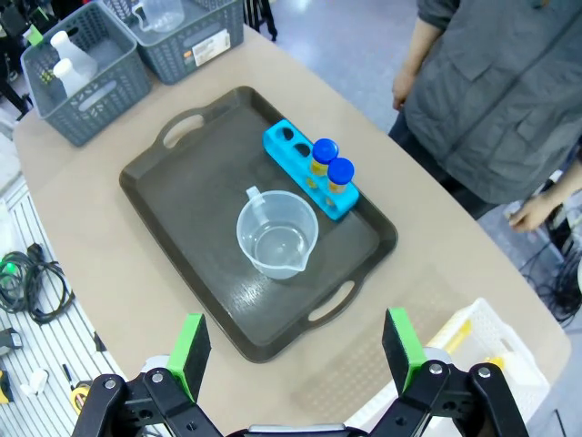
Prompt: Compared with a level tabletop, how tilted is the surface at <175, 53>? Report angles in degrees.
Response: 85 degrees

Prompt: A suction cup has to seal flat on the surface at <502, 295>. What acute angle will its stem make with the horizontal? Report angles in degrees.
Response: 90 degrees

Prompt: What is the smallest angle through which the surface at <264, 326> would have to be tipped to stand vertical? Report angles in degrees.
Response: 88 degrees

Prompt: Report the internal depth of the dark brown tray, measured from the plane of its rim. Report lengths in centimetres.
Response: 2.4 cm

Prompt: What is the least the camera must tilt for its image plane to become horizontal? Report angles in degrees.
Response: 19 degrees

